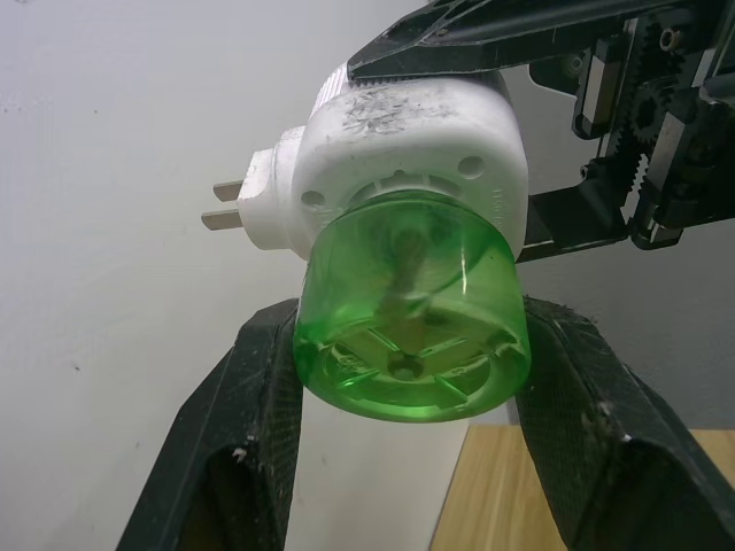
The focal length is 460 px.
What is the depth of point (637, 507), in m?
0.060
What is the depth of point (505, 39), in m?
0.091
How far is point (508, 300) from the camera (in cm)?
7.4
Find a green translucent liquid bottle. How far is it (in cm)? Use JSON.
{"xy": [411, 333], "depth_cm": 7.3}
